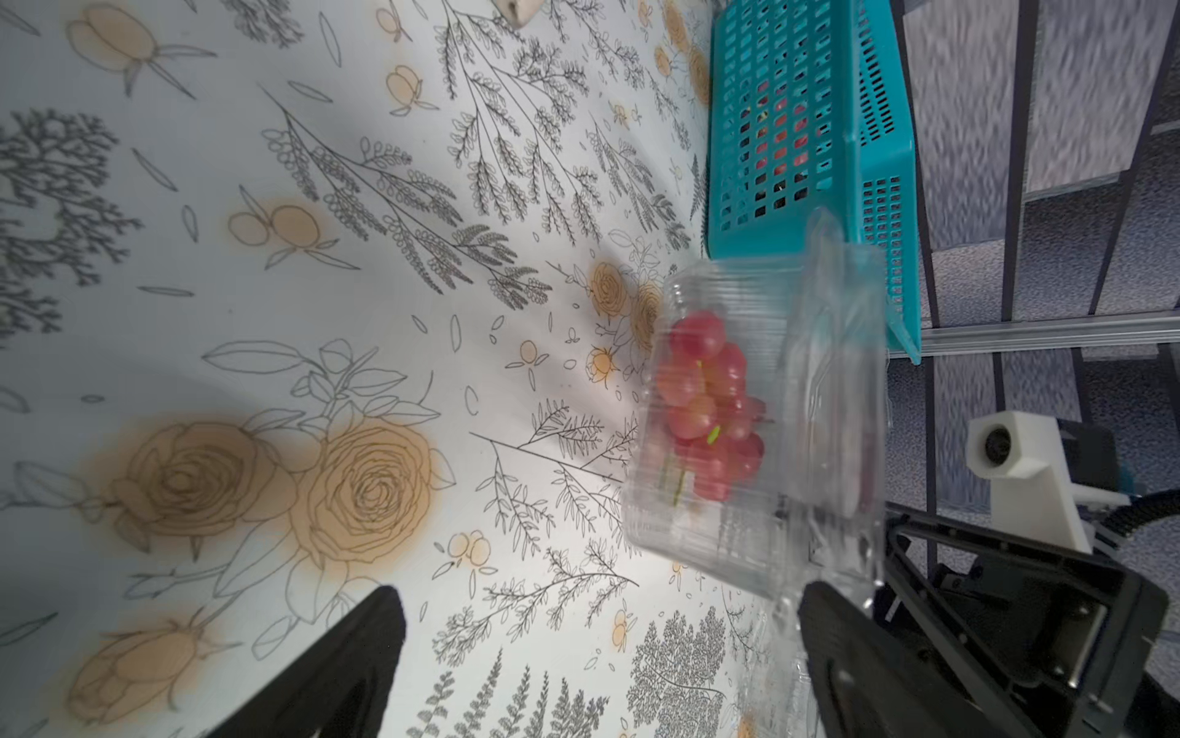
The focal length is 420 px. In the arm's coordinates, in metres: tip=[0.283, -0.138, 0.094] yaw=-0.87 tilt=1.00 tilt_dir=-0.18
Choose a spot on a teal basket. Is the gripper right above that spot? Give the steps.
Teal basket: pixel (813, 126)
Where the gripper would land: (425, 537)
Offset right in the image ~ 0.181 m
Offset up in the image ~ 0.196 m
Image right, in the arm's axes = (cos(yaw), sin(yaw)) = (cos(-0.87), sin(-0.87)) = (0.645, -0.764)
Image up, in the arm's axes = (-sin(yaw), cos(yaw)) = (0.764, 0.645)
Move = offset right * image right + offset up * image up = 0.181 * (0.645, -0.764) + 0.196 * (0.764, 0.645) = (0.266, -0.012) m
Goal = tip + move = (0.283, -0.138) + (0.266, -0.012) = (0.549, -0.150) m
Distance to move = sqrt(0.266**2 + (-0.012)**2) = 0.266 m
Lined up (within 0.02 m)? 0.266 >= 0.02, so no
